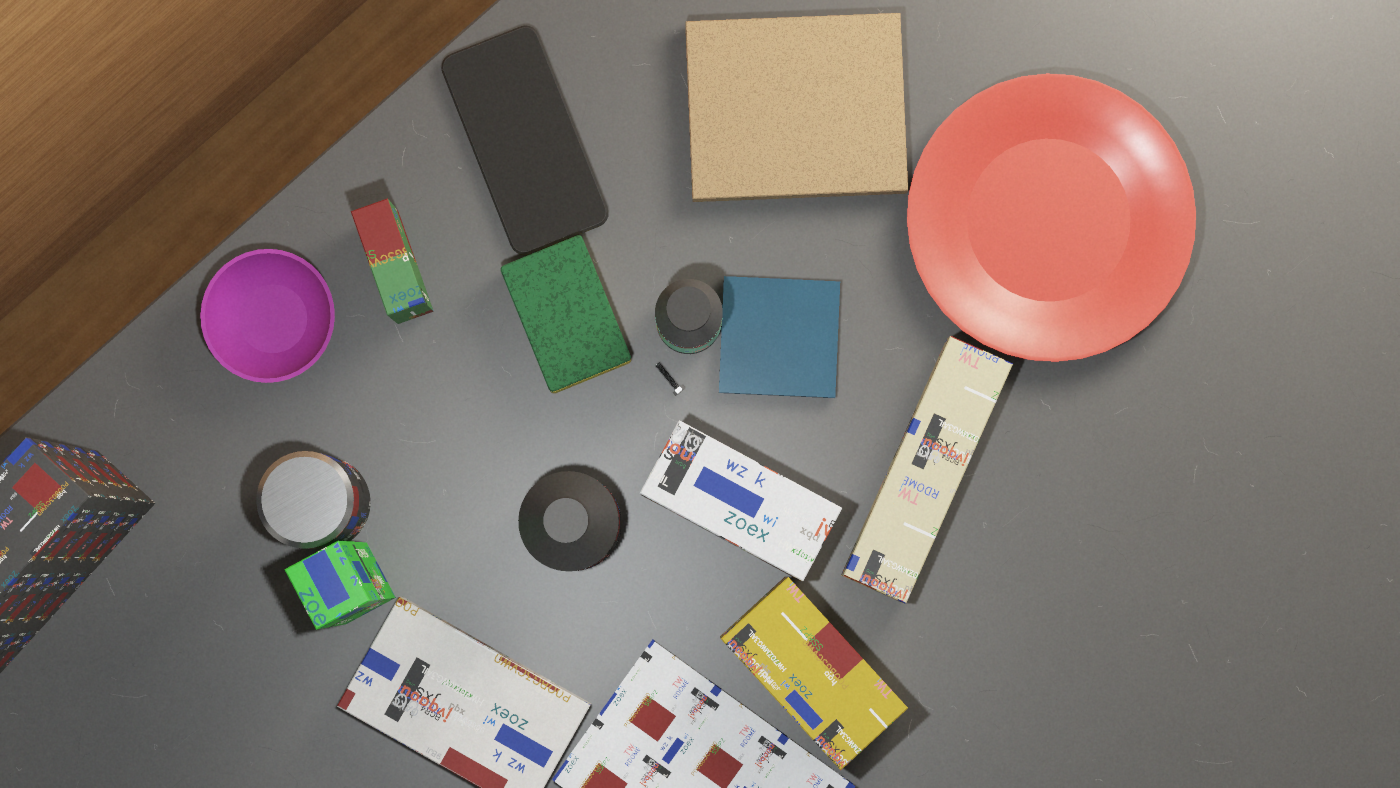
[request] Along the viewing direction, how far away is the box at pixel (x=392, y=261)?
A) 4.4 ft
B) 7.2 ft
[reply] B
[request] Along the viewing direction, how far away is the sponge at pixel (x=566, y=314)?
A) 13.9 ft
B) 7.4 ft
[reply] B
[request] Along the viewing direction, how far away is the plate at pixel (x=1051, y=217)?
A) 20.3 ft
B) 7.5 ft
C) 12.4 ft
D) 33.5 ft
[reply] B
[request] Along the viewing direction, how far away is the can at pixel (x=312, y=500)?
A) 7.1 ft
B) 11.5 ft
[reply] A
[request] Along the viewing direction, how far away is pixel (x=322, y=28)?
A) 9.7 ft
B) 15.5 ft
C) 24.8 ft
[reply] A
